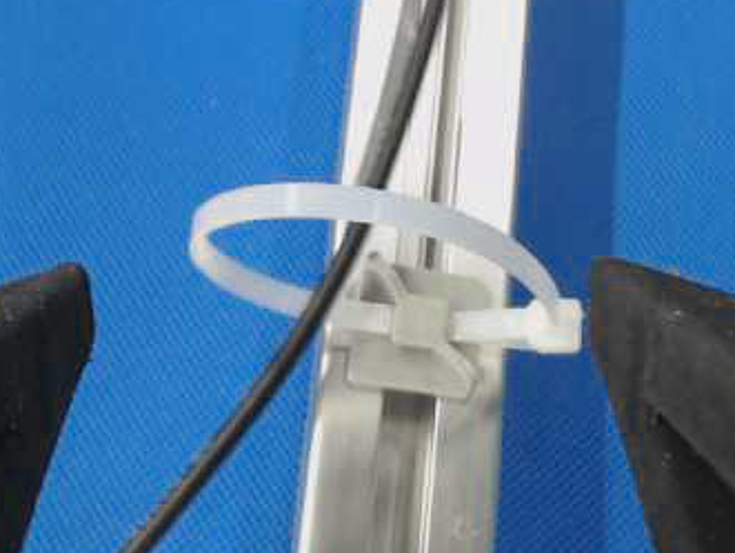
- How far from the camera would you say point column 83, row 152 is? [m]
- 0.267 metres.
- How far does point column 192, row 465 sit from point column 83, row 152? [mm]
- 64 millimetres.
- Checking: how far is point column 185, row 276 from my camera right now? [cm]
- 25.9 centimetres.
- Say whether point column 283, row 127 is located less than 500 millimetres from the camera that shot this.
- Yep.
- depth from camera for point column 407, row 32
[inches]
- 9.9 inches.
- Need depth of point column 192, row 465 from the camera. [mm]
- 242 millimetres.
